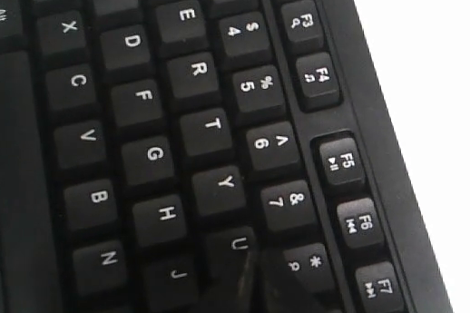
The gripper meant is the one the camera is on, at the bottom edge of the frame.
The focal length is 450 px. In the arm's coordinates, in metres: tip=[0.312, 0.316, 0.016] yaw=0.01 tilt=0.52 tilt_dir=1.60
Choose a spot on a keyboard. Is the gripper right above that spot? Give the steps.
Keyboard: at (143, 99)
Going straight down, the gripper lands at: (255, 303)
Error right in the image ≈ -0.036 m
Error up in the image ≈ 0.061 m
Image right, in the arm's axes = (cos(yaw), sin(yaw)) = (cos(0.01), sin(0.01)) = (1.000, 0.010)
Image up, in the arm's axes = (-sin(yaw), cos(yaw)) = (-0.010, 1.000)
Move = error right × image right + error up × image up = -0.036 × (1.000, 0.010) + 0.061 × (-0.010, 1.000) = (-0.037, 0.061) m
Goal = tip + move = (0.312, 0.316) + (-0.037, 0.061) = (0.275, 0.377) m
Length of the move = √((-0.037)² + 0.061²) = 0.071 m
Lined up (within 0.02 m)? 0.071 ≥ 0.02, so no
